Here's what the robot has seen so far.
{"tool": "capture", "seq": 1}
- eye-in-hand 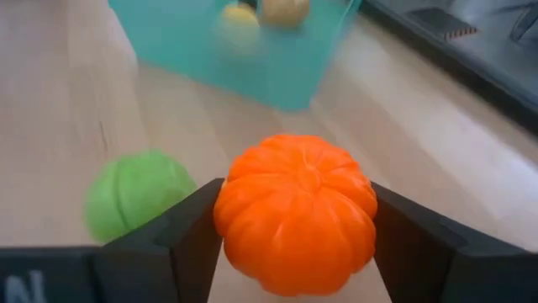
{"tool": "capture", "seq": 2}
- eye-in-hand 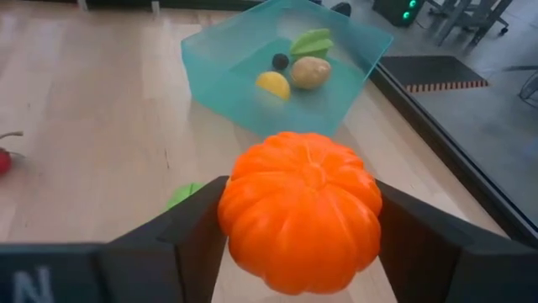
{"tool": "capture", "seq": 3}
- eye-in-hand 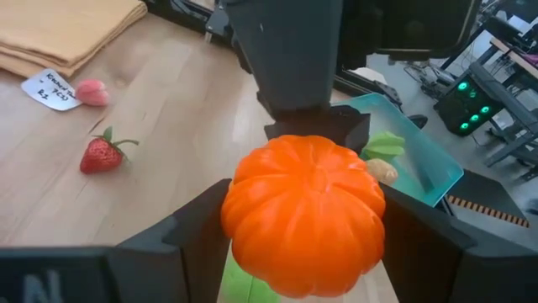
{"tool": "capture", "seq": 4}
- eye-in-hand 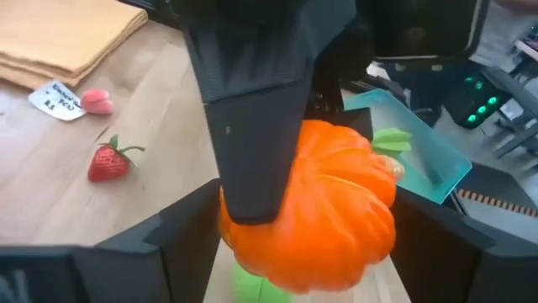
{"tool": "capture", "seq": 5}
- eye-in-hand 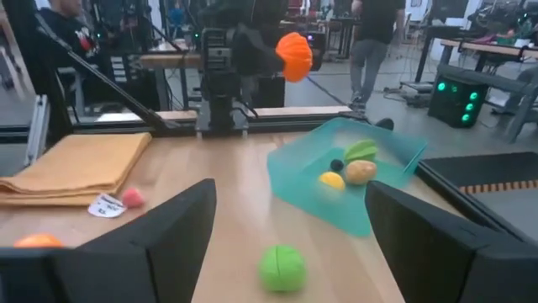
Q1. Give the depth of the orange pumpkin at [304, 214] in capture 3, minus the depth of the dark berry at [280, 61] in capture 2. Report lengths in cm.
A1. -31.1 centimetres

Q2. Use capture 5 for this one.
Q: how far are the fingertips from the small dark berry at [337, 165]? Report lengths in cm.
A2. approx. 41.7 centimetres

